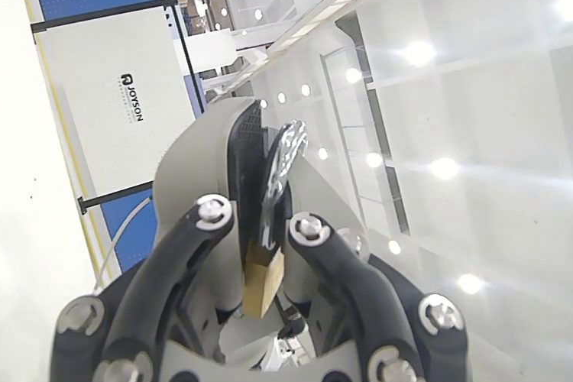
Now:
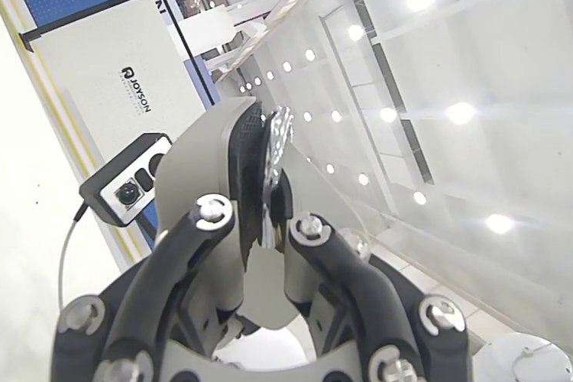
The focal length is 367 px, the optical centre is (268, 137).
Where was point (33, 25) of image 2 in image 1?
[41, 18]
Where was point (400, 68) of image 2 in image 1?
[392, 116]
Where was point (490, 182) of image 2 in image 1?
[465, 241]
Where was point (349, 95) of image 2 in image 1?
[338, 134]
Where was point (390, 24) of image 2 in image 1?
[387, 73]
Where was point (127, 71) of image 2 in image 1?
[126, 78]
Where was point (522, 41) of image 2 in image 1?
[511, 108]
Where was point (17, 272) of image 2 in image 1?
[5, 267]
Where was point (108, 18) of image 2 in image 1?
[116, 23]
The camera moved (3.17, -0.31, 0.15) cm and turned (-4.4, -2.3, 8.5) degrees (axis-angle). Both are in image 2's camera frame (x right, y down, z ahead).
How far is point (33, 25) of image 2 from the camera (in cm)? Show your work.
Same point in image 1: (41, 18)
Lens distortion: too large to triangulate
Depth by eye ≈ 268.1 cm
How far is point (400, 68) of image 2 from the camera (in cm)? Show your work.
Same point in image 1: (392, 116)
Lens distortion: small
With the camera's turn undone = (392, 116) rotated by (4.4, 2.3, -8.5) degrees = (403, 67)
Shift in x = 403 − 400 = 3 px, too small to triangulate
Depth by eye ≈ 541.2 cm
